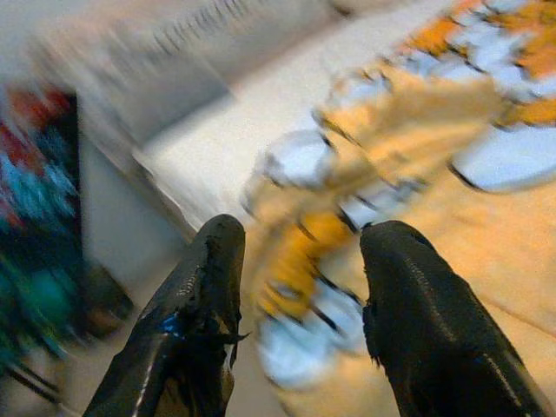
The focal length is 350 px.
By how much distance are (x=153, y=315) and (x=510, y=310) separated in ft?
0.876

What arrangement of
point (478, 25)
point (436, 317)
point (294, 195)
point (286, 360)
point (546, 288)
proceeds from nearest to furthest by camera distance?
point (436, 317) < point (546, 288) < point (286, 360) < point (294, 195) < point (478, 25)

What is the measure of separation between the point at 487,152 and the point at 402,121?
0.099m

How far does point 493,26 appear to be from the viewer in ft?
2.096

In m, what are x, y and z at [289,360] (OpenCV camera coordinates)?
(0.011, 0.137, 0.311)

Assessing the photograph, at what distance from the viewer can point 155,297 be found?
0.221 feet

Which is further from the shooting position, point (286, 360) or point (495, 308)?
point (286, 360)

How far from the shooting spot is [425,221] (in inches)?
13.10

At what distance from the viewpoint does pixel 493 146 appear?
0.373m

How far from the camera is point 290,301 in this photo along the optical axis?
1.107 ft

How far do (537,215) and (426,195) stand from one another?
0.093 m

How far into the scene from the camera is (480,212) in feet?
1.043

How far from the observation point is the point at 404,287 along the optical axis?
7.2cm

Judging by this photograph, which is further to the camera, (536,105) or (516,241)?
(536,105)

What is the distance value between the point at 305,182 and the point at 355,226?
0.253 ft

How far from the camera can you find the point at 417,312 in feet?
0.220

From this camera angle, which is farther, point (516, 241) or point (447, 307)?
point (516, 241)

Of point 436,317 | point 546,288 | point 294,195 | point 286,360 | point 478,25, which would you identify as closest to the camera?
point 436,317

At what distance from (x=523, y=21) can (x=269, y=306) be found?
65.1cm

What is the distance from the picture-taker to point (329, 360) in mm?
294

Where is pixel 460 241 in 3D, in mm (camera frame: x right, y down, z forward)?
(158, 32, 303)

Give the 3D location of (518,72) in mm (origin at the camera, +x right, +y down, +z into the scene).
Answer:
(336, -184, 487)

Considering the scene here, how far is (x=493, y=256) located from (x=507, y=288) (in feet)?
0.100
